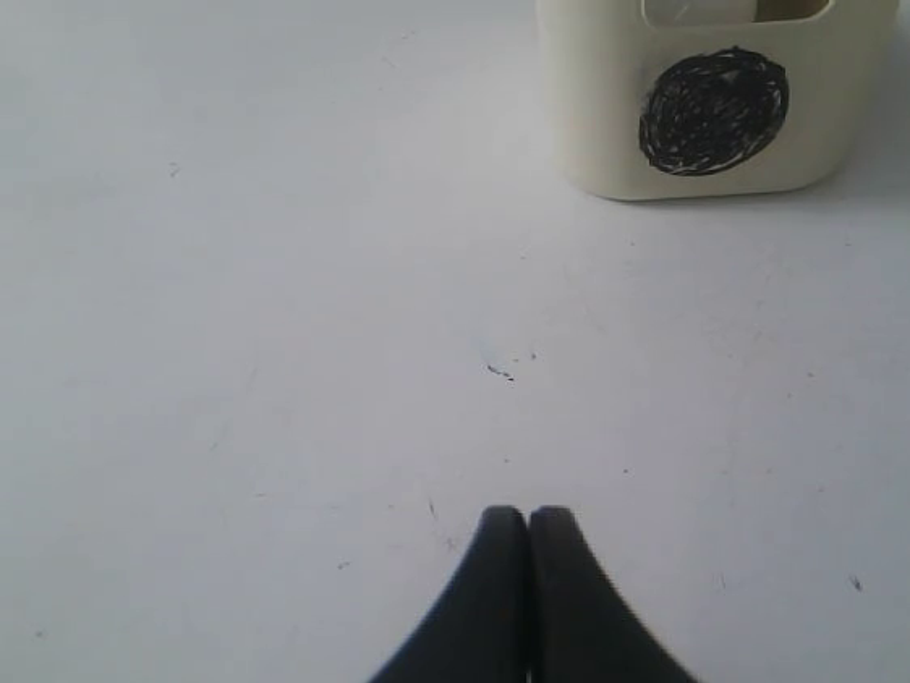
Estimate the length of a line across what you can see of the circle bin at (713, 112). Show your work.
True size ~ 14.5 cm
Edge pixels: (548, 100), (867, 100)
Size in the image = 867 - 548 = 319 px
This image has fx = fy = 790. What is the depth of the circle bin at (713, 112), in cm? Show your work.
Depth = focal length * true size / size in the image = 790 * 14.5 / 319 = 35.9 cm
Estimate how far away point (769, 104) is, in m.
0.351
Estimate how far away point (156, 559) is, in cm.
26.4
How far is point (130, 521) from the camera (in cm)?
27.6
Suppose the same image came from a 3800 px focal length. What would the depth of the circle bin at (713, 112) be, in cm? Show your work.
Depth = focal length * true size / size in the image = 3800 * 14.5 / 319 = 172.7 cm
